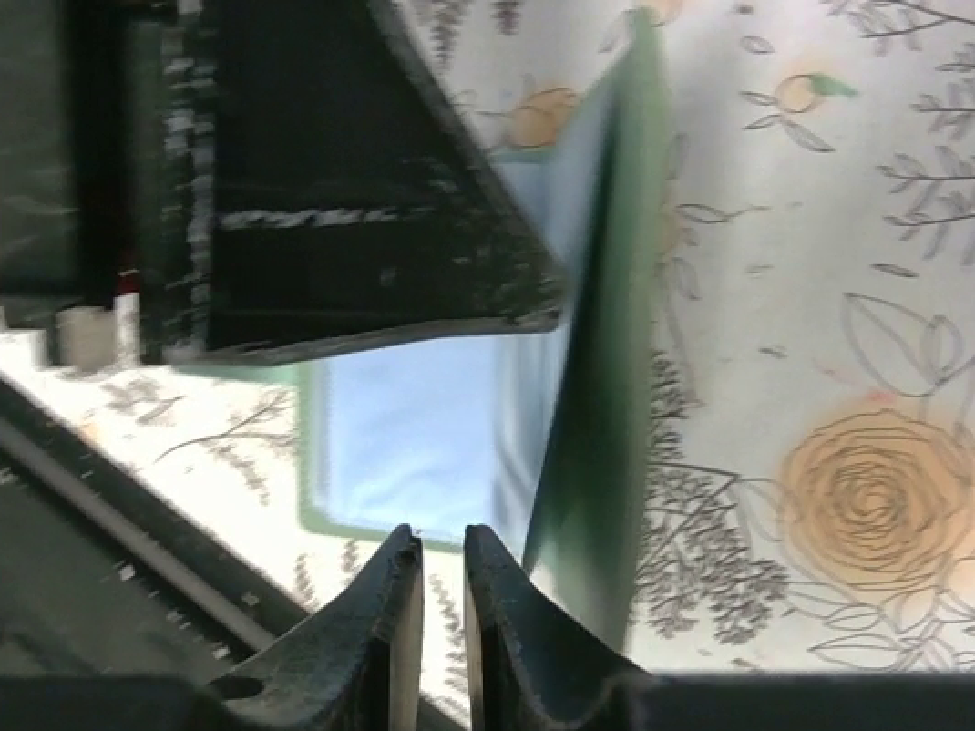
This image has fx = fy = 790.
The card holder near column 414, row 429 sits 3 in from the gripper's fingertips.
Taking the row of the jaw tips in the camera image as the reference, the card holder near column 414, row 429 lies above it.
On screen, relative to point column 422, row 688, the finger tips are higher.
